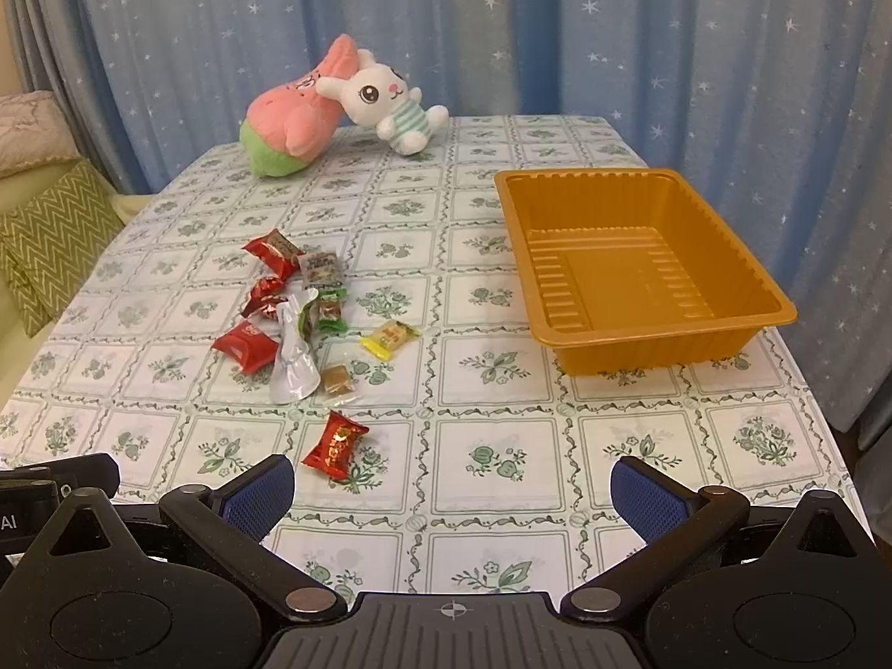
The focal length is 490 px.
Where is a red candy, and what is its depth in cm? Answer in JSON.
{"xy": [332, 452], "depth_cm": 31.3}
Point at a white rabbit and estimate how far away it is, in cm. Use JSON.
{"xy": [376, 97], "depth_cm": 62.5}
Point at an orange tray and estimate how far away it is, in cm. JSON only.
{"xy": [632, 273], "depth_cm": 45.3}
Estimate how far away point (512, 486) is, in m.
0.30
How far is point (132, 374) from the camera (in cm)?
39.6
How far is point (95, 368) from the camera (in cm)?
40.5
